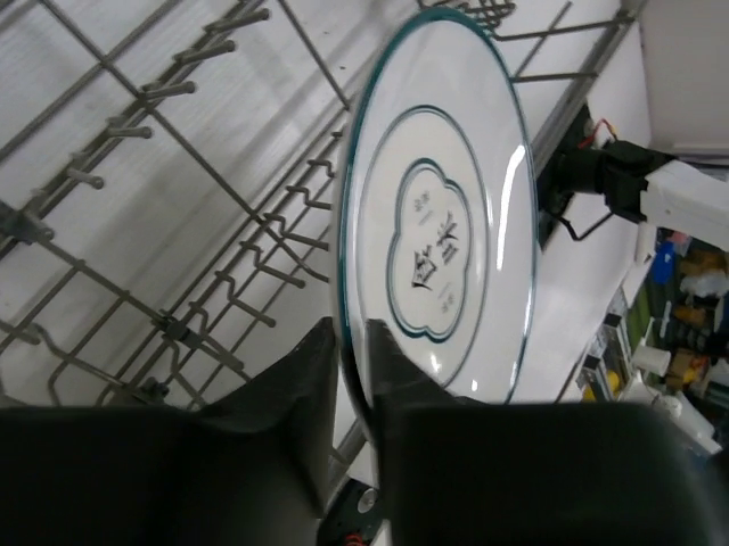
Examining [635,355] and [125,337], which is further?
[635,355]

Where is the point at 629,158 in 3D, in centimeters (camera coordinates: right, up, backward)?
(32.0, 14.8, -54.1)

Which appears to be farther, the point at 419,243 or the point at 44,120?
the point at 44,120

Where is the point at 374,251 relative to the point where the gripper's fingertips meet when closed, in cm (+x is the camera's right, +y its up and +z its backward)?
(0.8, 2.6, -1.5)

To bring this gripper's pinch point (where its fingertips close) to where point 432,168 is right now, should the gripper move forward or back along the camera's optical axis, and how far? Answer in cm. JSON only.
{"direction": "forward", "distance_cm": 4.2}

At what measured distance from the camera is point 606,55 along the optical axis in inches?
25.73

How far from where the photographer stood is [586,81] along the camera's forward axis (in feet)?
2.076

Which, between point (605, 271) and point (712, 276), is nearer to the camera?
point (605, 271)

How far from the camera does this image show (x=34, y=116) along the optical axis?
0.232m

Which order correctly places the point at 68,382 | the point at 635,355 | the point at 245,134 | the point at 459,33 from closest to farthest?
the point at 459,33, the point at 68,382, the point at 245,134, the point at 635,355

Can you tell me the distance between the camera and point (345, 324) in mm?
135

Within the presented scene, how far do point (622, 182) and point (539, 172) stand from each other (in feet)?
0.329

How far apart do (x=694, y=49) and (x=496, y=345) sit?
722mm

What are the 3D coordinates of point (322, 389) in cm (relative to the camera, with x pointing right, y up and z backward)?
(-1.1, -2.6, -10.7)

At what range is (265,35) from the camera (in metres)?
0.308

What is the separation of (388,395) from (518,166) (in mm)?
201

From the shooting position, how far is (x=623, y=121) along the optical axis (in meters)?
0.743

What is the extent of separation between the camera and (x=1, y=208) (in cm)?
20.7

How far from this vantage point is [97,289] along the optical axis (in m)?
0.274

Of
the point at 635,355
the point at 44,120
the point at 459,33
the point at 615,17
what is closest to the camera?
the point at 459,33

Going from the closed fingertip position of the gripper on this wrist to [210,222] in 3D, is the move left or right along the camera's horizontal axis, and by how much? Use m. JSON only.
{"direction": "left", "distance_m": 0.105}

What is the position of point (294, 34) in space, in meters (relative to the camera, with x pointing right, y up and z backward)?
(-0.053, 0.178, -0.322)

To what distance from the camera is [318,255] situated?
0.383 meters

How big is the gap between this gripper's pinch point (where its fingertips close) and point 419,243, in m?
0.062

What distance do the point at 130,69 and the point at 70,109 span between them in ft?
0.135

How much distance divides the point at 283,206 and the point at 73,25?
165 mm

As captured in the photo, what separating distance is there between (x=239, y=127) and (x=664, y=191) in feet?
1.512
